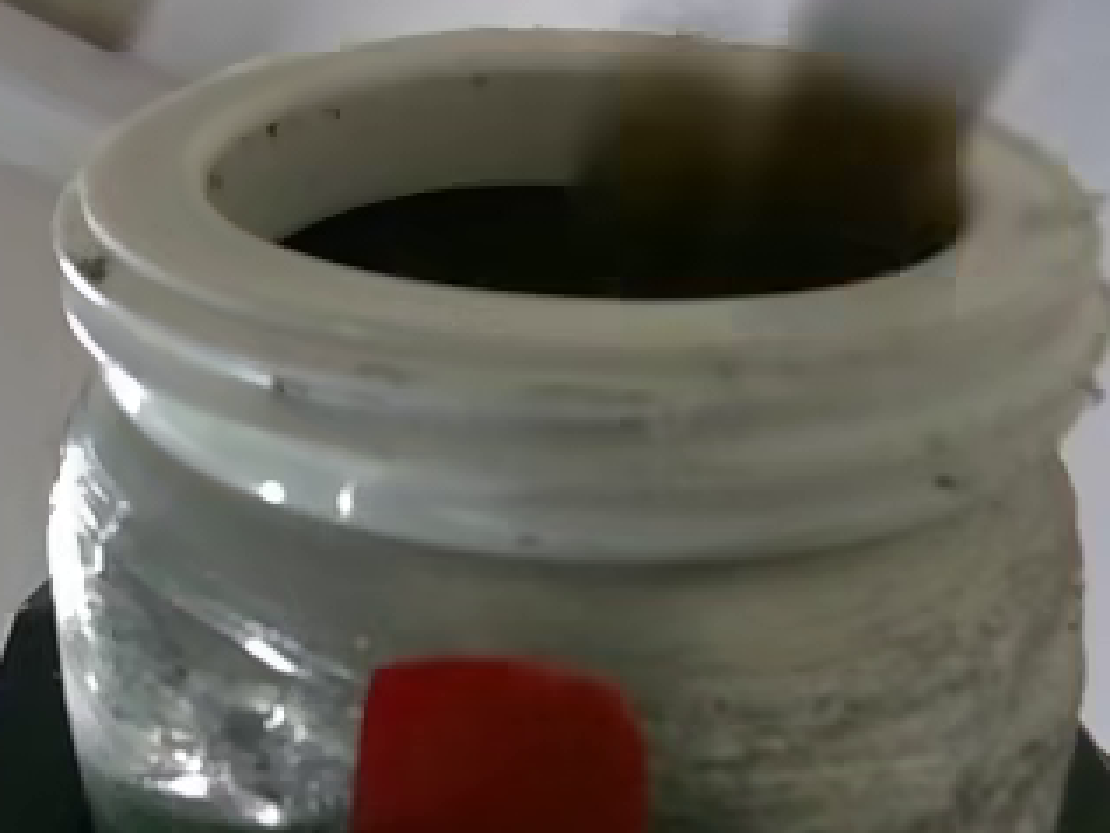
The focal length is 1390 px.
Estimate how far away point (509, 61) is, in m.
0.07
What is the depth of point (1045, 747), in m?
0.06
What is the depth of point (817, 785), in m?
0.06
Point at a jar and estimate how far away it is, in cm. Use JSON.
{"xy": [782, 516], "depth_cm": 5.5}
